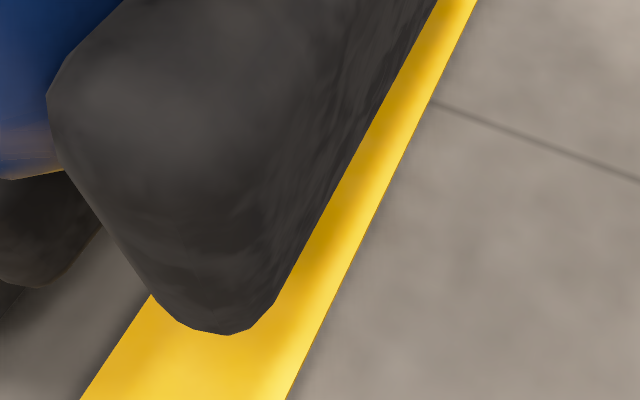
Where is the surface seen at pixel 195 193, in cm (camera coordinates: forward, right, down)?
(14.9, -3.6, -0.2)

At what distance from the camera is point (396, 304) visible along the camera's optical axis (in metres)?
0.494

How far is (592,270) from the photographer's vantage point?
0.520 meters

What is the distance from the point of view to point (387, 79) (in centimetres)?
32.5

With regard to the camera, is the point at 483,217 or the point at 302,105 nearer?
the point at 302,105

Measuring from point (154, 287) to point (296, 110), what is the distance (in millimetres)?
106

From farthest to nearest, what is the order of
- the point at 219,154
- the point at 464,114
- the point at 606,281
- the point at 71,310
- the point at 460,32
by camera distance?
the point at 460,32, the point at 464,114, the point at 606,281, the point at 71,310, the point at 219,154

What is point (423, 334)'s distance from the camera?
0.481 meters

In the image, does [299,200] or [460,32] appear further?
[460,32]

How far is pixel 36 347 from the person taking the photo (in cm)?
46.0

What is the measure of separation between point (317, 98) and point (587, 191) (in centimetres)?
47.7

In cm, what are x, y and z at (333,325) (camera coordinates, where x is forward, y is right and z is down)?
(48.1, 1.3, 11.6)

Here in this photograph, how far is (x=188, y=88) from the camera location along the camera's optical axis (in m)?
0.140

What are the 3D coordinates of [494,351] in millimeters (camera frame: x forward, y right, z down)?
(475, 160, 139)

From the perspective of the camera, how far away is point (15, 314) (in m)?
0.474

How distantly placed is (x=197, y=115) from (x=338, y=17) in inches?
2.81

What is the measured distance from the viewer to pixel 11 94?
168 millimetres

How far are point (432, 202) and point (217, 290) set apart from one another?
14.89 inches

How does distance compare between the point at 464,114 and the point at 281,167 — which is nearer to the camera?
the point at 281,167

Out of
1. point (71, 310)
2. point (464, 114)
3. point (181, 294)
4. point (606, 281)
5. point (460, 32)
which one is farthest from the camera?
point (460, 32)

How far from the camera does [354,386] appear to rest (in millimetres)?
455

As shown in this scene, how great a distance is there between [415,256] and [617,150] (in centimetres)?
28.2

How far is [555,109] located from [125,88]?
0.595 metres
